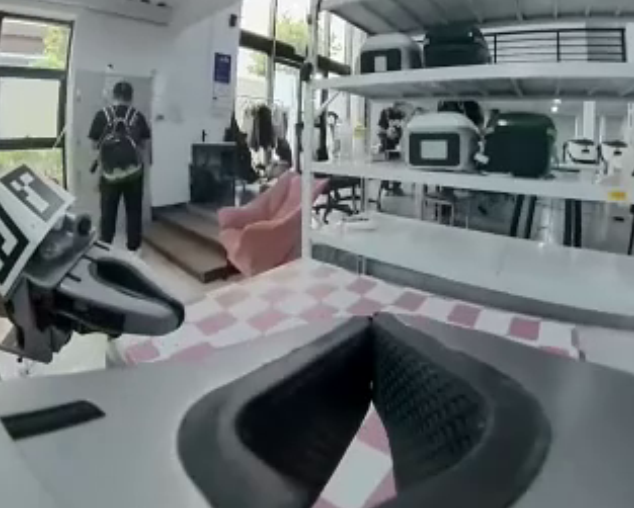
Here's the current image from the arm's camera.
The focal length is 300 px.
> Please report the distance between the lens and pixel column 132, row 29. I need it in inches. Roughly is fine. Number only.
117
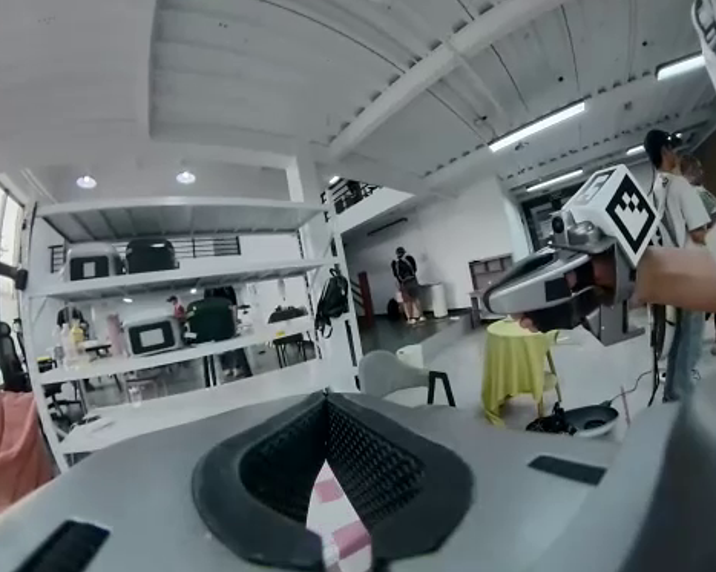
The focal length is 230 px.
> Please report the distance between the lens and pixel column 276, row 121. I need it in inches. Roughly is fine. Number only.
73
